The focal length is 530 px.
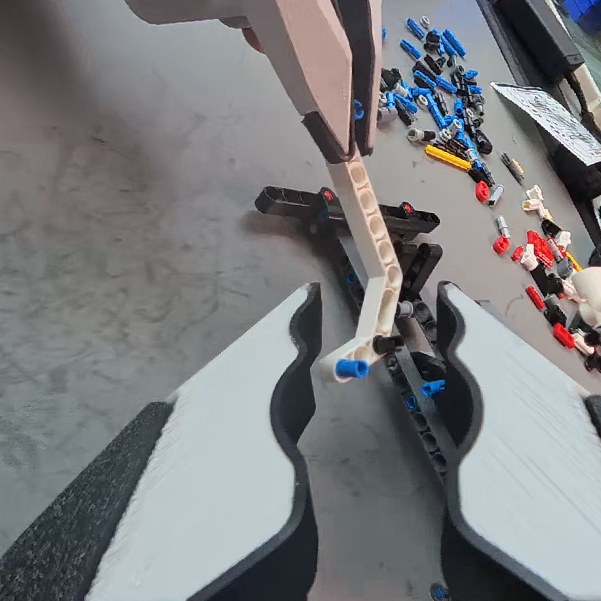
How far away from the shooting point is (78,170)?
18.0 cm

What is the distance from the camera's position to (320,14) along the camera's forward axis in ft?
0.44

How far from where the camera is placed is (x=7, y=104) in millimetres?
179

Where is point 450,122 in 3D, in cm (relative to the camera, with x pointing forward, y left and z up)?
(34.2, -10.3, 11.4)

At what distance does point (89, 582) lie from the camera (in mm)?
67

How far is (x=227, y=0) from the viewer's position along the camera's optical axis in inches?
5.63

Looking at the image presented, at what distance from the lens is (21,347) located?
14.6cm

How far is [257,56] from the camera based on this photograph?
0.26m

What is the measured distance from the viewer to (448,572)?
0.07 meters

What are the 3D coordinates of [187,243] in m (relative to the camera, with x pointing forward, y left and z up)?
(0.189, 0.034, 0.018)

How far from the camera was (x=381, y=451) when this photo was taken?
18.9 cm
